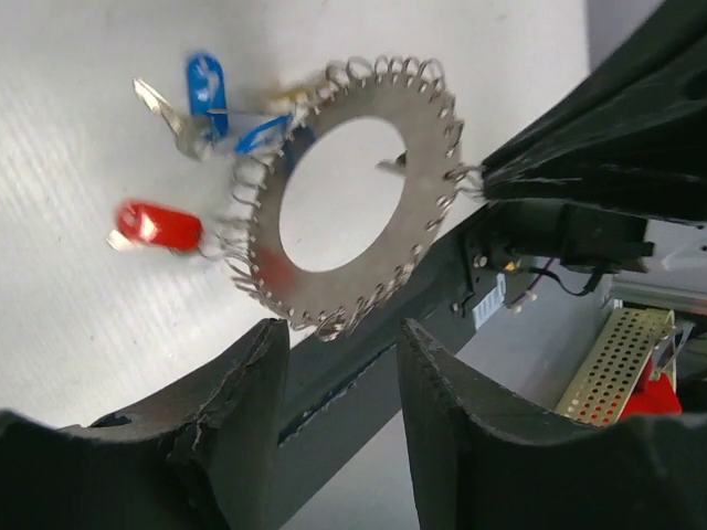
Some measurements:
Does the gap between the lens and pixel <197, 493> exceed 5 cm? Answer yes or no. yes
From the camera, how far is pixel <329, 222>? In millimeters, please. Roughly 364 mm.
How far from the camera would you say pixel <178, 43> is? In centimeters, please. Close to 27.1 cm.
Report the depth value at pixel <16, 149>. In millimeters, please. Somewhere near 224 mm.
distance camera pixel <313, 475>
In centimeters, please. It's roughly 38.2 cm from the lens.
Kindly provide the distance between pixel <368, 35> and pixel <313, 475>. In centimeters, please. approx 34.8 cm
